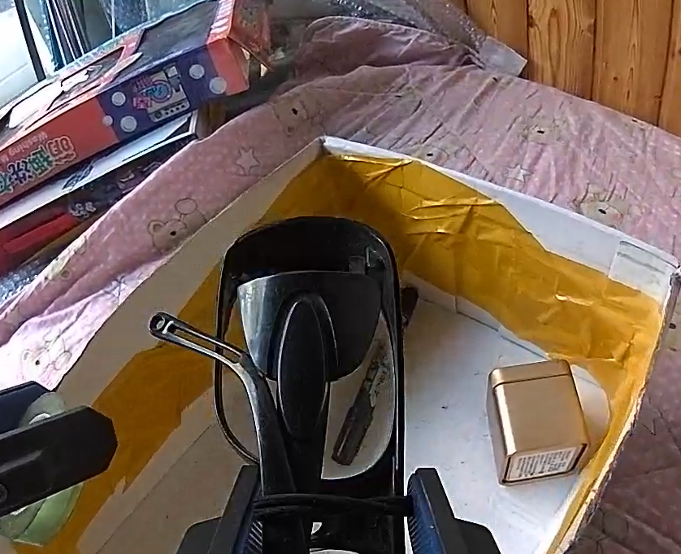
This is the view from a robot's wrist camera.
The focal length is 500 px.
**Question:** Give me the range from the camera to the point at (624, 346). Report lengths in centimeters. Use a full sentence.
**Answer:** Measured from the camera, the point at (624, 346) is 24.6 cm away.

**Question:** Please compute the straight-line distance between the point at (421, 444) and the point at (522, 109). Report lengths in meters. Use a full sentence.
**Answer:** The distance from the point at (421, 444) to the point at (522, 109) is 0.411 m.

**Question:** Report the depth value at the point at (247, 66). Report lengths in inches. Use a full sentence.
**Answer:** The distance between the lens and the point at (247, 66) is 19.1 in.

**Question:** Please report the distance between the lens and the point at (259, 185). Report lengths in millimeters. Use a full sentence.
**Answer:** The camera sees the point at (259, 185) at a depth of 287 mm.

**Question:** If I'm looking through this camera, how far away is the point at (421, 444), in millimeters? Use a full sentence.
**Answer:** The point at (421, 444) has a depth from the camera of 282 mm.

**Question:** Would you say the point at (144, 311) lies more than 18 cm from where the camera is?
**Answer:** yes

